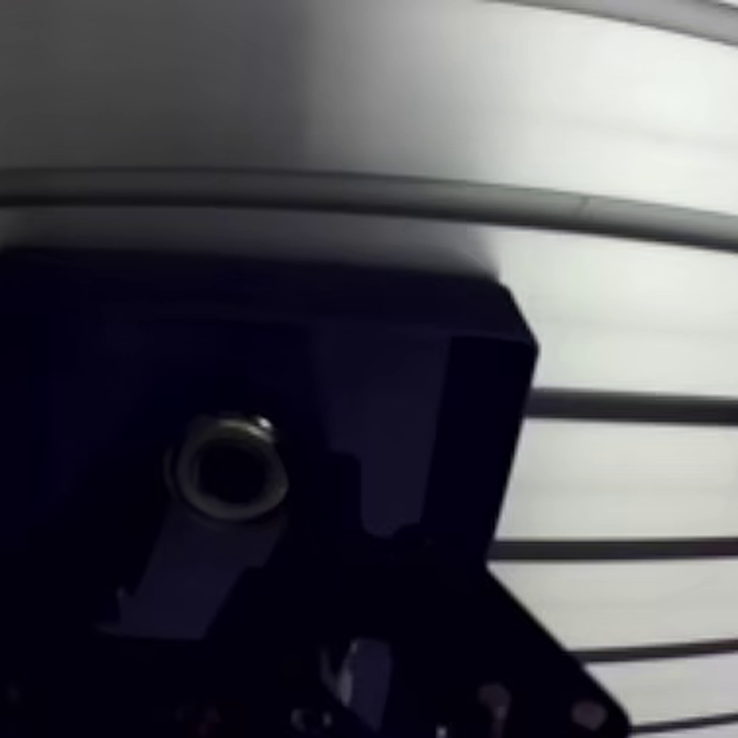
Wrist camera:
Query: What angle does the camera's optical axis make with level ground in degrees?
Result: 61
